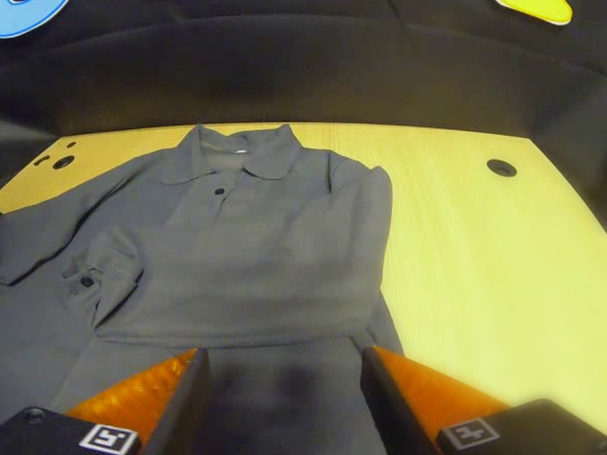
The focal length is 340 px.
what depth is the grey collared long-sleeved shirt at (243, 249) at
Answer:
Depth: 336 mm.
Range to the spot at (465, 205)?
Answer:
It's about 394 mm away.
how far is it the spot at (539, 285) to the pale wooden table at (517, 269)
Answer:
roughly 34 mm
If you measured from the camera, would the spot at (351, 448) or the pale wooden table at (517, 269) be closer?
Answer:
The spot at (351, 448) is nearer the lens.
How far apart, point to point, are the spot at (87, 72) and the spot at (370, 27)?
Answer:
Roughly 507 mm.
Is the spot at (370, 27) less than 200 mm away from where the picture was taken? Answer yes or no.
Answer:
no
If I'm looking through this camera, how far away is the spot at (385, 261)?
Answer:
330 mm.
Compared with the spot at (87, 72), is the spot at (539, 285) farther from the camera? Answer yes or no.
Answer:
no
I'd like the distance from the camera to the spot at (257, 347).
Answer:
Somewhere near 257 mm.
